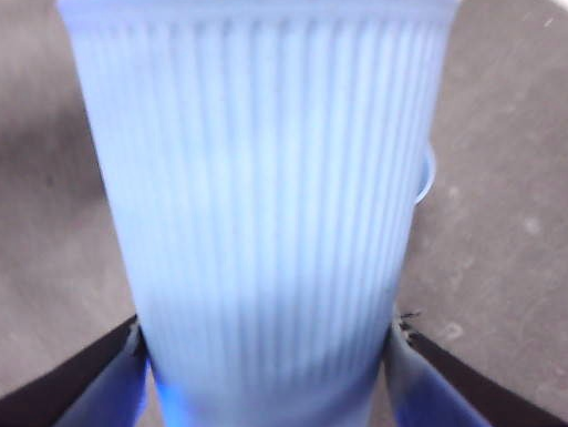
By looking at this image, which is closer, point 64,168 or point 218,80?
point 218,80

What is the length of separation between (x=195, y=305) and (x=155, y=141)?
3.1 cm

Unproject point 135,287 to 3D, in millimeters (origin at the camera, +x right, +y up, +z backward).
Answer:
(-30, -15, -100)

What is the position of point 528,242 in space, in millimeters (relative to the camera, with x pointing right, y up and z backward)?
(210, -25, -437)

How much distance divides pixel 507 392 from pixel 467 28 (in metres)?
0.571

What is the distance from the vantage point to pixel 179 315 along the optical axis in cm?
9.2

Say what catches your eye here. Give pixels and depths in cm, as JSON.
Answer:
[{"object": "cup", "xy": [259, 212], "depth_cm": 7.8}]

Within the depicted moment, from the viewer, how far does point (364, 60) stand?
71 mm

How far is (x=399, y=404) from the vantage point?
11.6cm

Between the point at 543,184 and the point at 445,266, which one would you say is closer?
the point at 445,266

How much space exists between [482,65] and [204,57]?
552 millimetres

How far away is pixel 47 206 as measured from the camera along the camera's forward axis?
36.4 centimetres

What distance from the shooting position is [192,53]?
67 millimetres

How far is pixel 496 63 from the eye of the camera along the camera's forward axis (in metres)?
0.559

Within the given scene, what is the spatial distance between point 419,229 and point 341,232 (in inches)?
13.92

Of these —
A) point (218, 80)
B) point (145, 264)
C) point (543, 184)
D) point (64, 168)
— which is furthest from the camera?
point (543, 184)

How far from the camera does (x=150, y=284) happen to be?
0.307 ft

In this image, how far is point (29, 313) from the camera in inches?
12.69
